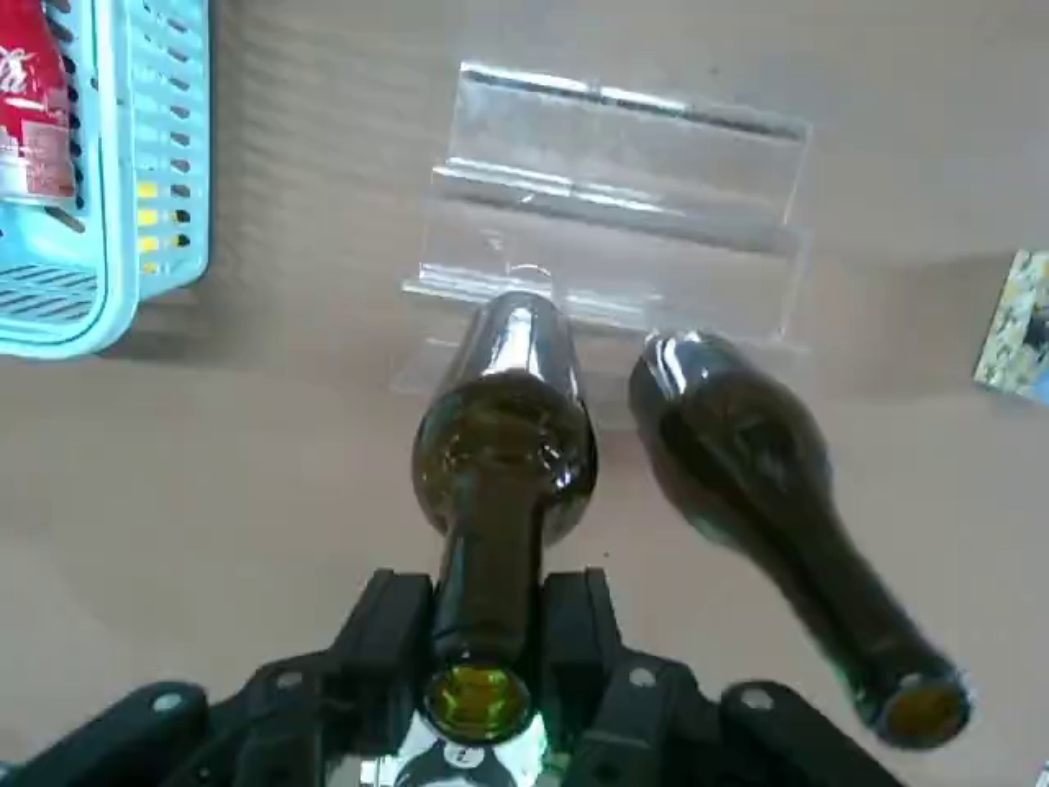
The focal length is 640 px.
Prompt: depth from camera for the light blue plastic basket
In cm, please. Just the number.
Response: 53.2

